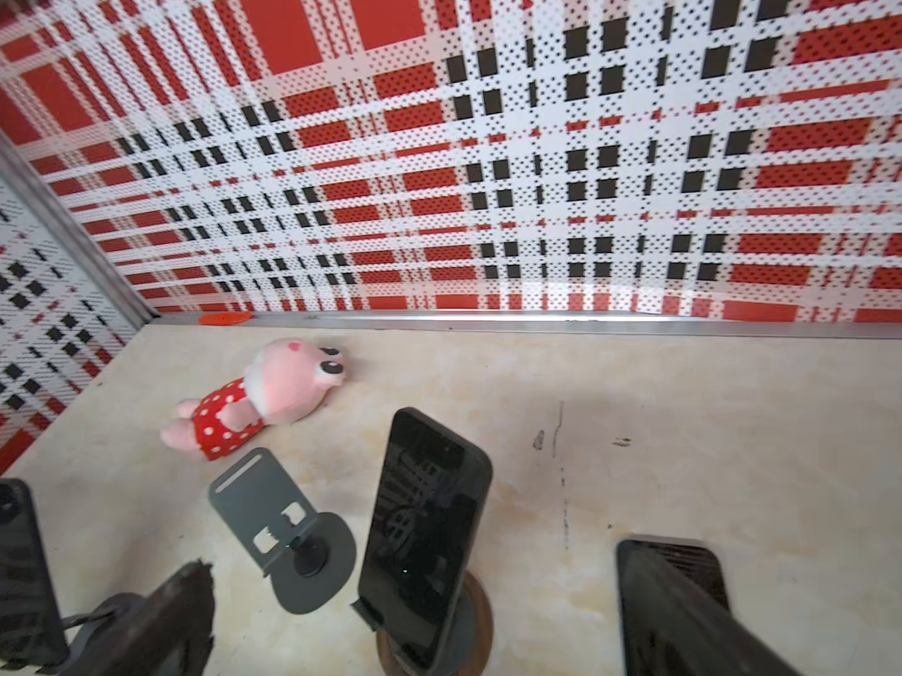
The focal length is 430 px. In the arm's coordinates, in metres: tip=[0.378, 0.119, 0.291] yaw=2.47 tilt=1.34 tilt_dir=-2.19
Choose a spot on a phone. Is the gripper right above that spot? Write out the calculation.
Phone: at (435, 477)
Where the gripper would land: below the image
Gap right in the image ≈ -0.015 m
Gap up in the image ≈ 0.106 m
Image right, in the arm's axes = (cos(yaw), sin(yaw)) = (cos(2.47), sin(2.47)) = (-0.783, 0.622)
Image up, in the arm's axes = (-sin(yaw), cos(yaw)) = (-0.622, -0.783)
Move = gap right × image right + gap up × image up = -0.015 × (-0.783, 0.622) + 0.106 × (-0.622, -0.783) = (-0.054, -0.092) m
Goal = tip + move = (0.378, 0.119) + (-0.054, -0.092) = (0.324, 0.027) m
Length of the move = √((-0.054)² + (-0.092)²) = 0.107 m
Lined up (within 0.02 m)? 0.107 ≥ 0.02, so no
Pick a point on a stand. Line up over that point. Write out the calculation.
Stand: at (271, 537)
Where the gripper would land: below the image
Gap right in the image ≈ -0.176 m
Gap up in the image ≈ 0.140 m
Image right, in the arm's axes = (cos(yaw), sin(yaw)) = (cos(2.47), sin(2.47)) = (-0.783, 0.622)
Image up, in the arm's axes = (-sin(yaw), cos(yaw)) = (-0.622, -0.783)
Move = gap right × image right + gap up × image up = -0.176 × (-0.783, 0.622) + 0.140 × (-0.622, -0.783) = (0.051, -0.219) m
Goal = tip + move = (0.378, 0.119) + (0.051, -0.219) = (0.429, -0.100) m
Length of the move = √(0.051² + (-0.219)²) = 0.225 m
Lined up before the move (within 0.02 m)? 0.225 ≥ 0.02, so no
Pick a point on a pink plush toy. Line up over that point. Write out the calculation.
Pink plush toy: at (292, 374)
Where the gripper would land: below the image
Gap right in the image ≈ -0.187 m
Gap up in the image ≈ 0.311 m
Image right, in the arm's axes = (cos(yaw), sin(yaw)) = (cos(2.47), sin(2.47)) = (-0.783, 0.622)
Image up, in the arm's axes = (-sin(yaw), cos(yaw)) = (-0.622, -0.783)
Move = gap right × image right + gap up × image up = -0.187 × (-0.783, 0.622) + 0.311 × (-0.622, -0.783) = (-0.047, -0.360) m
Goal = tip + move = (0.378, 0.119) + (-0.047, -0.360) = (0.331, -0.241) m
Length of the move = √((-0.047)² + (-0.360)²) = 0.363 m
Lined up before the move (within 0.02 m)? 0.363 ≥ 0.02, so no
